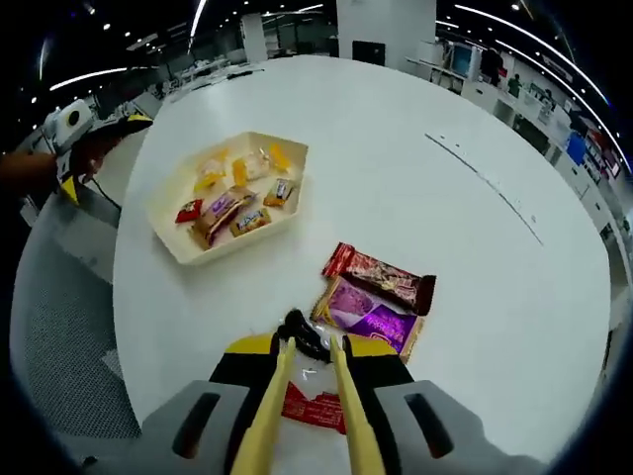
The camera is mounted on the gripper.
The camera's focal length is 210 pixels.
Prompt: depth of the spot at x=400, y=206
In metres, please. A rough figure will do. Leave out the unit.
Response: 0.22

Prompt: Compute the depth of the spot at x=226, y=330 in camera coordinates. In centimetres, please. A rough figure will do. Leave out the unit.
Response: 16

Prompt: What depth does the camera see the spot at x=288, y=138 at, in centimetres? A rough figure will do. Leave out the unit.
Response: 32

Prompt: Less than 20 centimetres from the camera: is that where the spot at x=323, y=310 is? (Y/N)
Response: Y.

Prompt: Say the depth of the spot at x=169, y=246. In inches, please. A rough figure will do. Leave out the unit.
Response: 7

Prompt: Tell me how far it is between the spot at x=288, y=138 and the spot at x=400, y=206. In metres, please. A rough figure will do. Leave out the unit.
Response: 0.22

